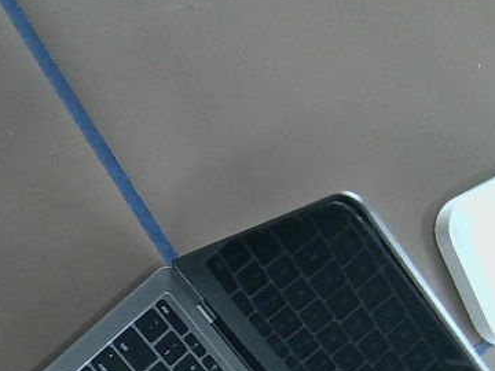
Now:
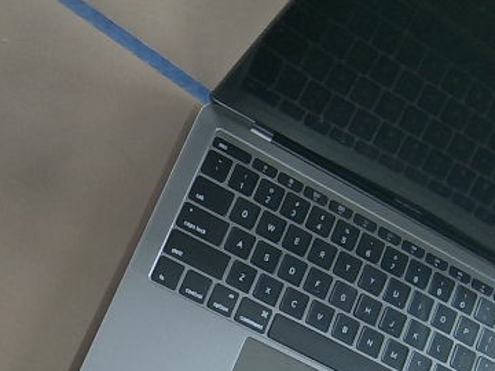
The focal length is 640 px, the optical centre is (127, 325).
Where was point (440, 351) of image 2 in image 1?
out of view
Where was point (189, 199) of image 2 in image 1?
[112, 345]
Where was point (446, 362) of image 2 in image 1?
out of view
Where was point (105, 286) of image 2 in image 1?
out of view
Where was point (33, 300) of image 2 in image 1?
out of view
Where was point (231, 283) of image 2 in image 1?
out of view
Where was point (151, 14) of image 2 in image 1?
[153, 166]
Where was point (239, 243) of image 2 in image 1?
out of view
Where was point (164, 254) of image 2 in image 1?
out of view
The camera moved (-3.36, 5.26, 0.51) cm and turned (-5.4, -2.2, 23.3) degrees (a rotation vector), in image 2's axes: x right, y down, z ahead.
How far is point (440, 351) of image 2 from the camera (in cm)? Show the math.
Match in image 1: out of view, so can't triangulate
Depth by eye: about 42.5 cm
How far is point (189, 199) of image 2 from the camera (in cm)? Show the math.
Match in image 1: (112, 345)
Lens distortion: small
Corrected for the turn = (112, 345) rotated by (5.4, 2.2, -23.3) degrees = (133, 286)
Parallax in y = 286 - 199 = 87 px
Pixels from centre = 286 - 325 = -39 px
Depth = (focal length * move down - pixels from centre * move ahead) / parallax = (640 * 5.26 - (-39) * 0.51) / 87 = (3366.4 - (-19.89)) / 87 = 3386.29 / 87 = 38.9 cm
